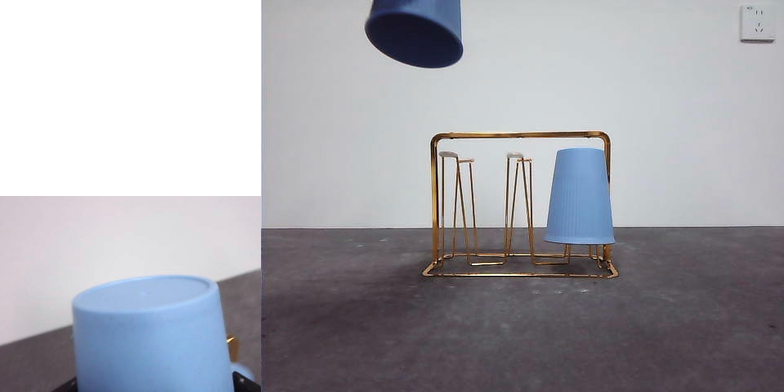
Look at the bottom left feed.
[INFO] claw alignment to the blue cup @ (154, 382): Left: 0.1 cm and up: 2.5 cm
[INFO] the blue cup @ (154, 382) range from camera: 8.7 cm
